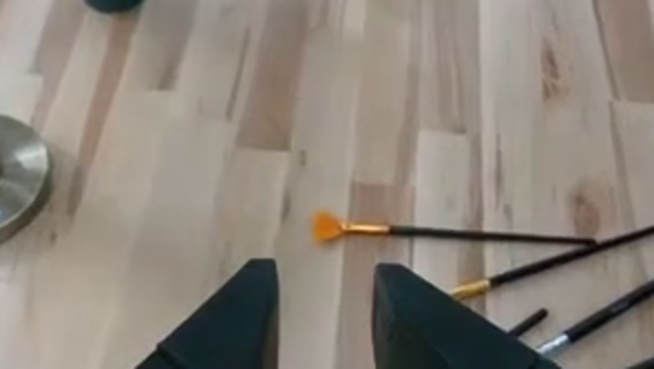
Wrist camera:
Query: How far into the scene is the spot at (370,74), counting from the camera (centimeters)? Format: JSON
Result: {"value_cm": 53.6}
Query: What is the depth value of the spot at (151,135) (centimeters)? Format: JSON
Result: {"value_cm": 49.8}
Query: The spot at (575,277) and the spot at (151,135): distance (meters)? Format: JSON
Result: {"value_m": 0.295}
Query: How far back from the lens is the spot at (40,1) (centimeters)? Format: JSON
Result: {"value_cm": 56.5}
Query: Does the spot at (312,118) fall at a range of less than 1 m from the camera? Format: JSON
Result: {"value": true}
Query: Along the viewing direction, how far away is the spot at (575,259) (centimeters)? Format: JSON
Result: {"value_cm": 46.2}
